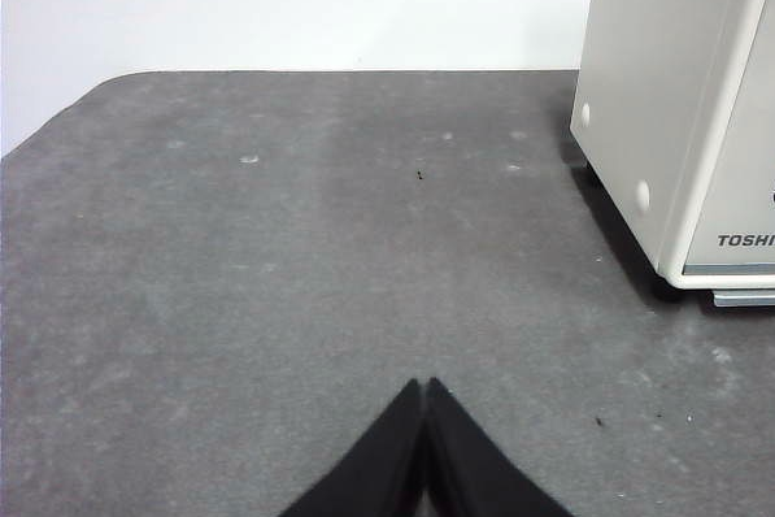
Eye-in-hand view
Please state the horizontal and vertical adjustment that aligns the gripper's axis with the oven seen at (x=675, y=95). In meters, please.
0.122 to the right; 0.042 up
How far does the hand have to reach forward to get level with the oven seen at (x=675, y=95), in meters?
0.194
